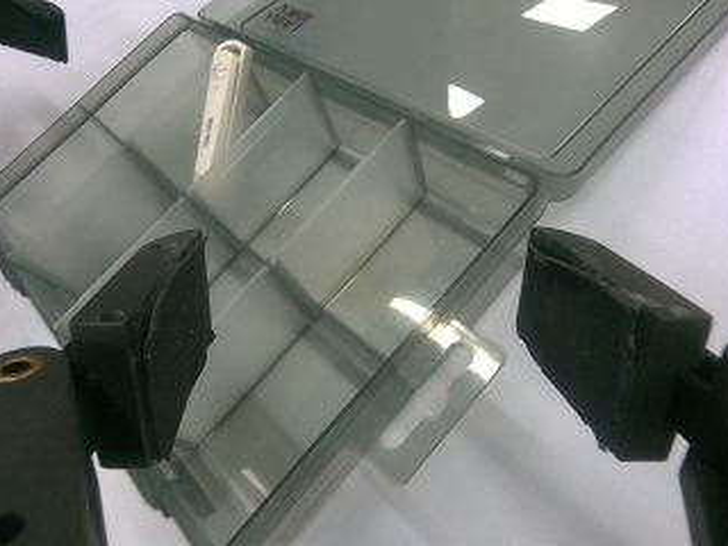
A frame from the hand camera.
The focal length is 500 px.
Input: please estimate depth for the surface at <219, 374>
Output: Looks like 157 mm.
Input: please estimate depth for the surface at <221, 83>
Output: Looks like 195 mm.
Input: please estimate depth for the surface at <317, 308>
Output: Looks like 179 mm.
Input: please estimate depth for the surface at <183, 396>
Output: Looks like 86 mm.
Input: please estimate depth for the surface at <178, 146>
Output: Looks like 211 mm.
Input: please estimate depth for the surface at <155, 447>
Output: Looks like 75 mm.
